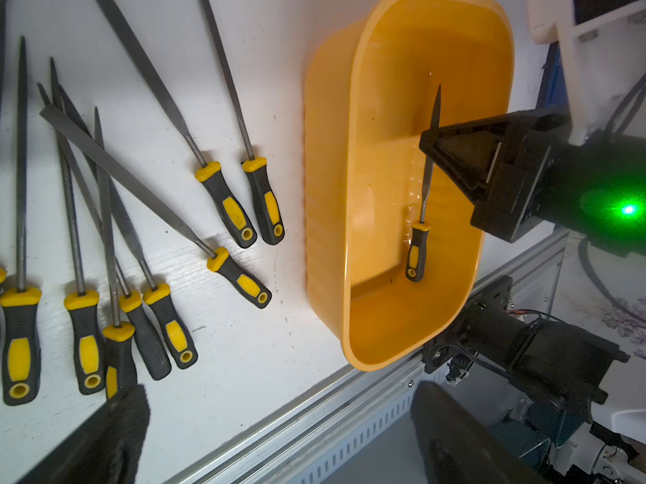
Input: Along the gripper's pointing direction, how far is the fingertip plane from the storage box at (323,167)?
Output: I'd say 0.141 meters.
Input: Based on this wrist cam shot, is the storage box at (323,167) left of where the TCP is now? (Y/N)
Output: N
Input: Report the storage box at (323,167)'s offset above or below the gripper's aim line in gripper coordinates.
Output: It's 0.026 meters up in the gripper's frame.
